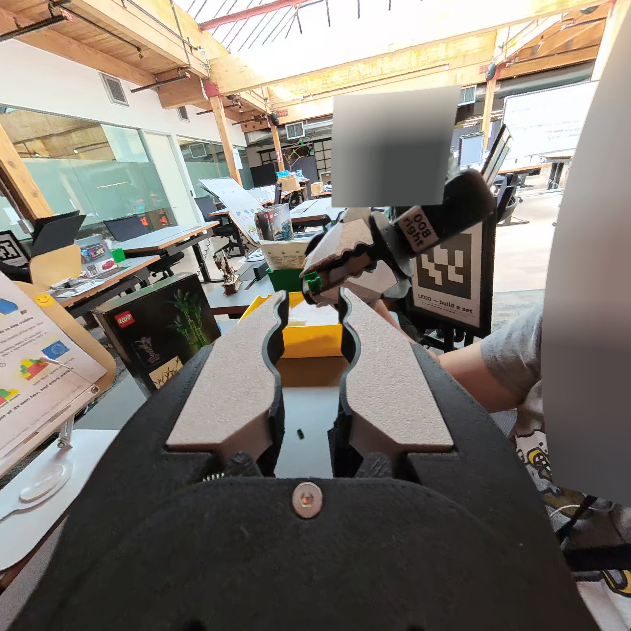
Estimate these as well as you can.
**What distance is the spot at pixel <95, 182> from the camera at in metres? Answer in JSON.**
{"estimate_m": 4.39}

**What distance is the spot at pixel <61, 221> from the camera at in metres? Answer in JSON.**
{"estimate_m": 1.47}

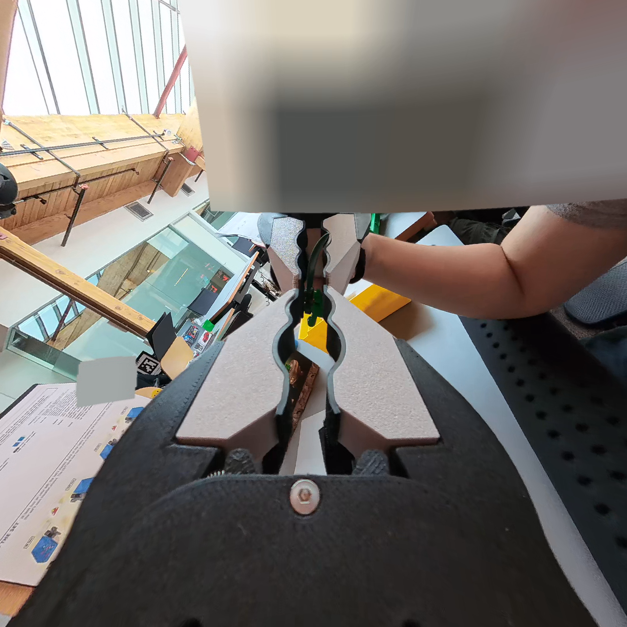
**What distance is the spot at pixel <319, 458> from the camera at in metres? Answer in JSON.**
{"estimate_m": 0.52}

**What distance is the spot at pixel <95, 290> from the camera at in metres? Answer in JSON.**
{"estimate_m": 2.87}

